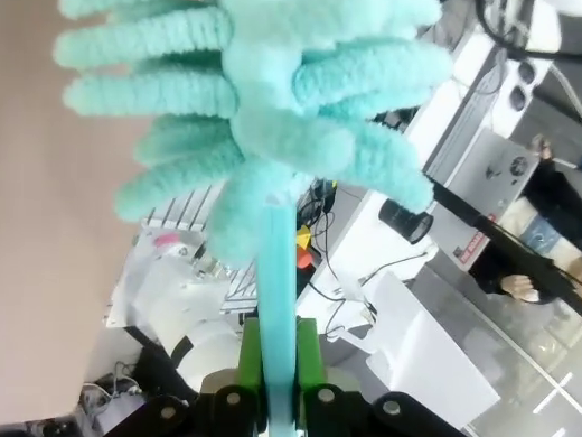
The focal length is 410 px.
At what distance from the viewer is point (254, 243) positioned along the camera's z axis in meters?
0.093

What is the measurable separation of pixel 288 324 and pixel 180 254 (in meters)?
0.630

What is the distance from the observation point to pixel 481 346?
8.102ft

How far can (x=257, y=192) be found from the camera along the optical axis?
88 mm

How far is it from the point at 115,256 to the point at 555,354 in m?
2.614

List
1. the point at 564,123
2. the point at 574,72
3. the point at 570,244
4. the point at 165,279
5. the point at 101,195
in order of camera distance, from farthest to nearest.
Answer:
the point at 564,123
the point at 574,72
the point at 570,244
the point at 165,279
the point at 101,195

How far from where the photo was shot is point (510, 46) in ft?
2.010

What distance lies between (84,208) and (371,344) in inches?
33.67

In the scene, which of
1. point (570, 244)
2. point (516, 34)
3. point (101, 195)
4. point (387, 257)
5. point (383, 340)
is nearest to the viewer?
point (101, 195)

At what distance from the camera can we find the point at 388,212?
901 millimetres

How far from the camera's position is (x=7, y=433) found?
4.726ft

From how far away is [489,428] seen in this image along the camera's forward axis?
237.9 centimetres

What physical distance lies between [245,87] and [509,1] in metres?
0.930

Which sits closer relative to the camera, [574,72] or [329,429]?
[329,429]

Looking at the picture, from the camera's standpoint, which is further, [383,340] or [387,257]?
[387,257]

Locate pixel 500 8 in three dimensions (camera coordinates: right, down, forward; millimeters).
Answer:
(452, -455, 710)

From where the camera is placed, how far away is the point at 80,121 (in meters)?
0.343

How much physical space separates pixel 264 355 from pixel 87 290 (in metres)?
0.437

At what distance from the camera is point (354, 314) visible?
1.066 m

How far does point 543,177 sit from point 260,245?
5.700 feet

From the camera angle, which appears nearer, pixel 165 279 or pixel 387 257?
pixel 165 279

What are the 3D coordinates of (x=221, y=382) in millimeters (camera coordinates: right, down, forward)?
(-21, 49, 113)

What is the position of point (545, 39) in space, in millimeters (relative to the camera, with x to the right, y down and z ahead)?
(733, -521, 928)
